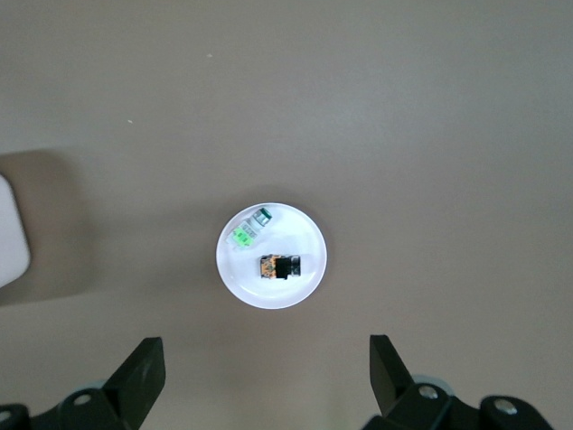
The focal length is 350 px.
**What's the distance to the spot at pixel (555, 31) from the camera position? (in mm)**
approximately 539 mm

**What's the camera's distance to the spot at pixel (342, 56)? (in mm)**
approximately 550 mm

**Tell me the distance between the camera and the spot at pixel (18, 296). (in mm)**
approximately 624 mm

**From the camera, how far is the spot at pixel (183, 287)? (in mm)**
approximately 617 mm

